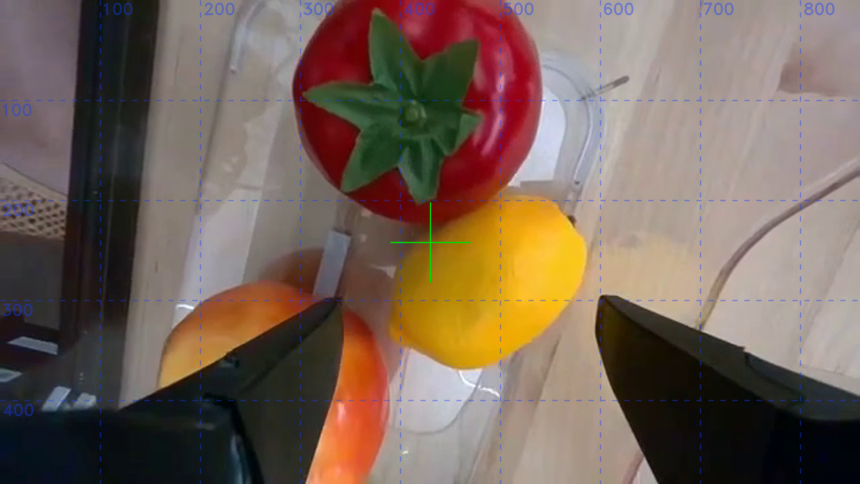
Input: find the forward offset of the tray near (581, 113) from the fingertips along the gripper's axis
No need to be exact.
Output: 8 centimetres
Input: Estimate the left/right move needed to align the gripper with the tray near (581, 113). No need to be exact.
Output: 5 centimetres right
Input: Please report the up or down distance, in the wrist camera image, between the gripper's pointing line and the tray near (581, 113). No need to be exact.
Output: 4 centimetres up
